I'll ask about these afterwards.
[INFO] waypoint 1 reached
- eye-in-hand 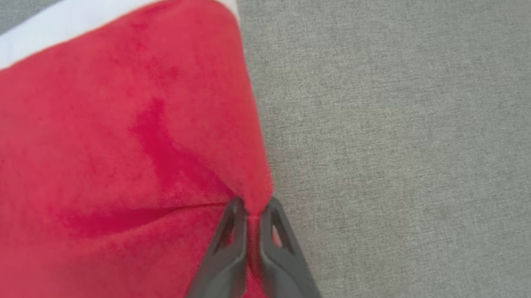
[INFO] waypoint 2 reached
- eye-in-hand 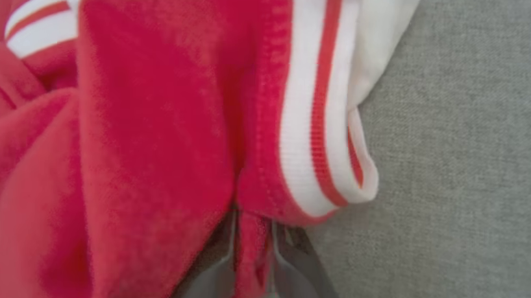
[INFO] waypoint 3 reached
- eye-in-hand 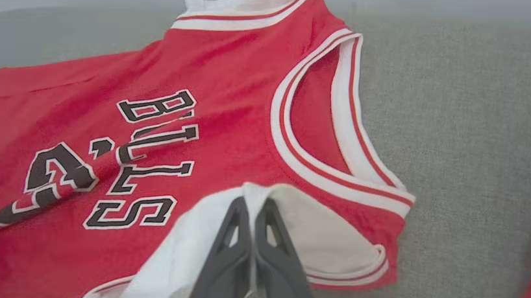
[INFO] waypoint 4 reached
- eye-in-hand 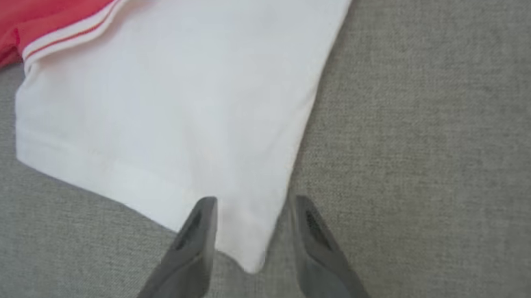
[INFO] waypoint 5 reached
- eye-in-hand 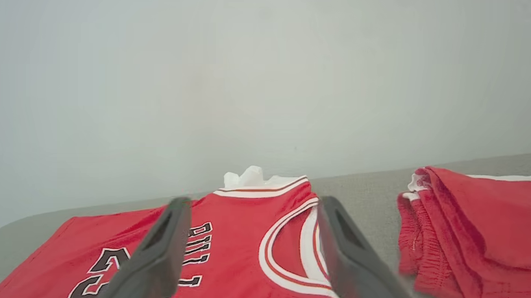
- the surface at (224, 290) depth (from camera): 0.285 m
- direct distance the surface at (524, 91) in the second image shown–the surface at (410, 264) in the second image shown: 0.067 m
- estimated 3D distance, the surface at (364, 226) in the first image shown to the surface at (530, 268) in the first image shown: 0.107 m
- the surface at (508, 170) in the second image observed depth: 0.091 m
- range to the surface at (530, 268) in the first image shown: 0.180 m
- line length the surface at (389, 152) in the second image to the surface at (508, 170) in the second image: 0.033 m
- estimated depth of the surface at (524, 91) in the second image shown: 0.101 m
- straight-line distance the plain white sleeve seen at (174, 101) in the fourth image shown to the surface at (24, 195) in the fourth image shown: 0.086 m
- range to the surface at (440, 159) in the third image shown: 0.201 m
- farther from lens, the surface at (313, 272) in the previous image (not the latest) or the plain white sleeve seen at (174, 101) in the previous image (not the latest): the plain white sleeve seen at (174, 101) in the previous image (not the latest)
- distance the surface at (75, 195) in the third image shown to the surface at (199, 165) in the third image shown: 0.100 m
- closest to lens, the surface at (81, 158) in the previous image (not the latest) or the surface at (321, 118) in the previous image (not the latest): the surface at (321, 118) in the previous image (not the latest)
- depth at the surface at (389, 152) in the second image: 0.101 m
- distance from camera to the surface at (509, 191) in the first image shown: 0.190 m
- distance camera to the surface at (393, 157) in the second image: 0.100 m
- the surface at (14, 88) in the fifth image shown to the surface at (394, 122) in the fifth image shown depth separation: 0.113 m
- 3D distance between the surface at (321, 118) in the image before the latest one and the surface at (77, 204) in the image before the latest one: 0.110 m
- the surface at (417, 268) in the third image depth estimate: 0.171 m
